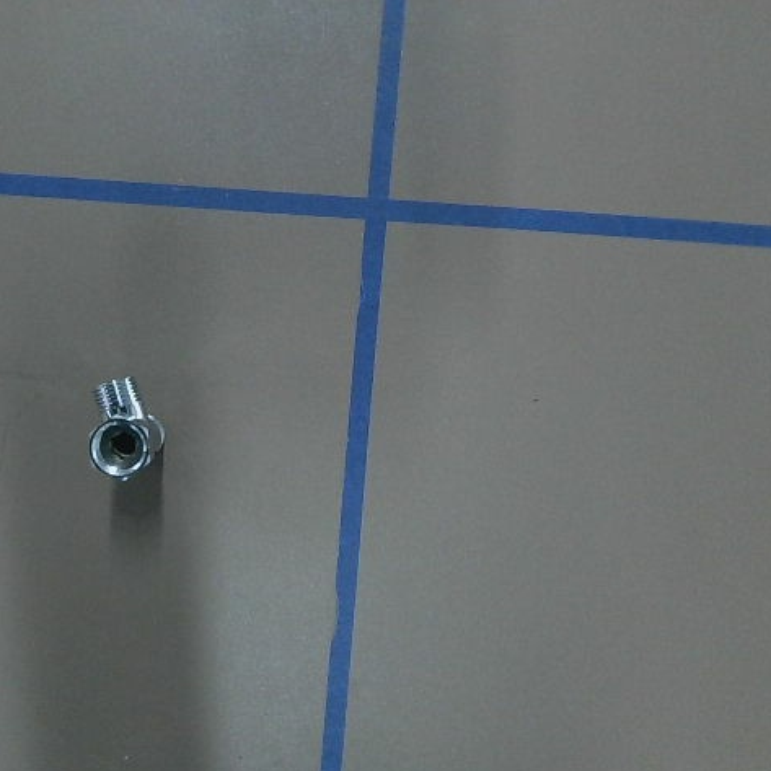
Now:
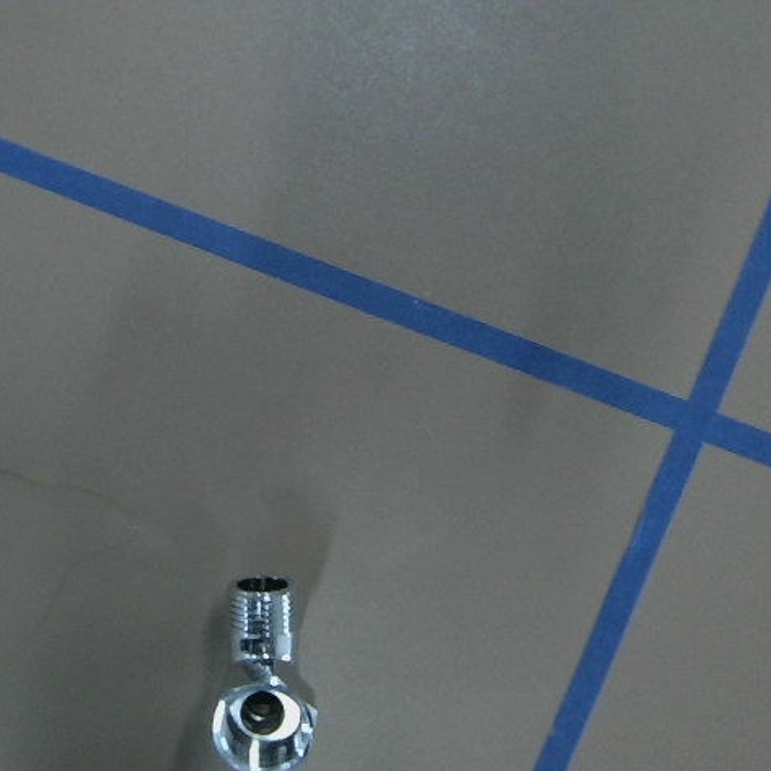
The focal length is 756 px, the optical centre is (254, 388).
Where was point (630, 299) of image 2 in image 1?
[309, 143]
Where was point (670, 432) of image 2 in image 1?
[363, 221]
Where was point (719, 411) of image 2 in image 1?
[390, 197]
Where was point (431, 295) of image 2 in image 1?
[182, 180]
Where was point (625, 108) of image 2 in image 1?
[267, 25]
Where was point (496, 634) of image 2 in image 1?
[293, 386]
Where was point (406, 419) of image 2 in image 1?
[191, 264]
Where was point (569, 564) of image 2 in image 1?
[325, 326]
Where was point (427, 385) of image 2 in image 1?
[198, 238]
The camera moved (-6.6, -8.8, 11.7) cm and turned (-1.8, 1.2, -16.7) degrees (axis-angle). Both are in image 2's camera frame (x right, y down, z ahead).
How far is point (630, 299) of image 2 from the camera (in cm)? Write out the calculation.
Same point in image 1: (309, 143)
Lens distortion: small
With the camera's turn undone = (309, 143) rotated by (1.8, -1.2, 16.7) degrees = (366, 142)
Parallax in x = 366 - 630 = -264 px
Pixels from centre = 366 - 254 = 112 px
Depth = (focal length · move right - pixels from centre · move ahead) / parallax = (756 · (-6.6) - 112 · 11.7) / (-264) = (-4989.6 - 1310.4) / (-264) = -6300 / (-264) = 23.9 cm
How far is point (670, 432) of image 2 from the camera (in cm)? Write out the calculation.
Same point in image 1: (363, 221)
Lens distortion: small
With the camera's turn undone = (363, 221) rotated by (1.8, -1.2, 16.7) degrees = (395, 233)
Parallax in x = 395 - 670 = -275 px
Pixels from centre = 395 - 254 = 141 px
Depth = (focal length · move right - pixels from centre · move ahead) / parallax = (756 · (-6.6) - 141 · 11.7) / (-275) = (-4989.6 - 1649.7) / (-275) = -6639.3 / (-275) = 24.1 cm
